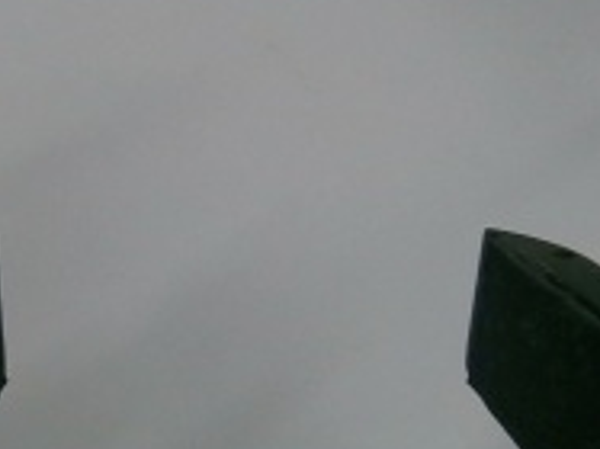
- lens-to-spot at pixel (101, 136) distance: 8.9 inches
- deeper of the spot at pixel (563, 206) and the spot at pixel (78, 293): The spot at pixel (563, 206)
- dist the spot at pixel (78, 293) to the spot at pixel (165, 312): 1.0 inches
- 3D dist the spot at pixel (425, 274) to the spot at pixel (107, 4): 6.2 inches
- depth to the spot at pixel (107, 4): 10.4 inches
- the spot at pixel (165, 312) distance from lens: 7.6 inches
- camera depth of the spot at pixel (309, 36): 10.6 inches
- the spot at pixel (425, 274) depth from viewpoint: 8.5 inches
